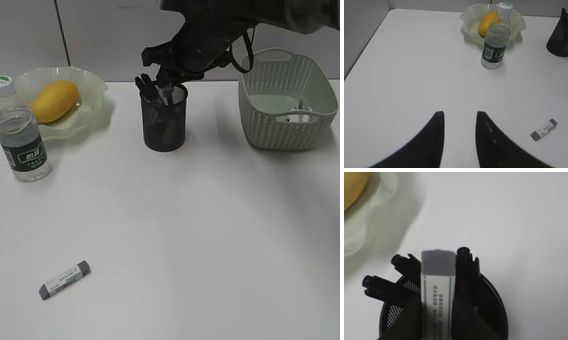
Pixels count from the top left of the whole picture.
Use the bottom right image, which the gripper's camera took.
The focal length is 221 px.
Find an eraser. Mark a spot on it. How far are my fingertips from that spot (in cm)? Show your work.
Where the fingertips would meet: pixel (438, 312), depth ≈ 12.1 cm
Eraser: pixel (438, 305), depth ≈ 10.6 cm
Forward = object depth - fingertip depth = 10.6 - 12.1 = -1.5 cm
Right of the fingertips ≈ 0.0 cm
Down from the fingertips ≈ -0.6 cm
Straight-line distance = √(forward² + right² + down²) = √((-1.5)² + 0.0² + (-0.6)²) = 1.6 cm
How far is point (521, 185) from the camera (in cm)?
24.1
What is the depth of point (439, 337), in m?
0.113
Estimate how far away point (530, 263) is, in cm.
21.2
